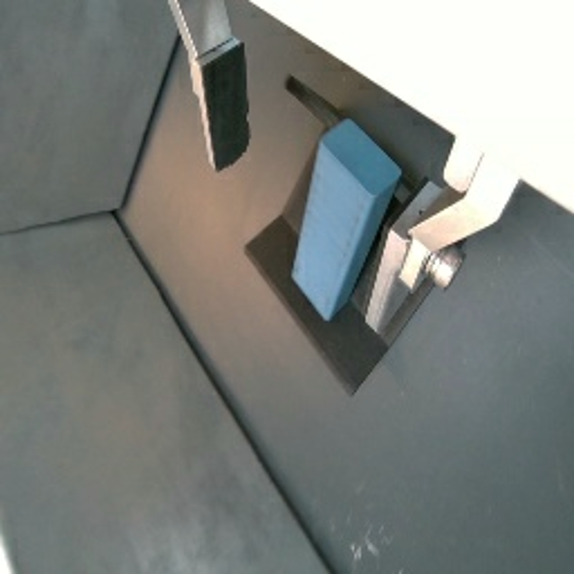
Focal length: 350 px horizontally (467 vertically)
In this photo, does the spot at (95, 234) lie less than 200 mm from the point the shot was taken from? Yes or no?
no
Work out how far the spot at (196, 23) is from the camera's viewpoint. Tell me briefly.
About 126 mm from the camera.
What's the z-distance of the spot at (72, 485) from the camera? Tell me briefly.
321 mm.
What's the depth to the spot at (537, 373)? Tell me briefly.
The depth is 218 mm.
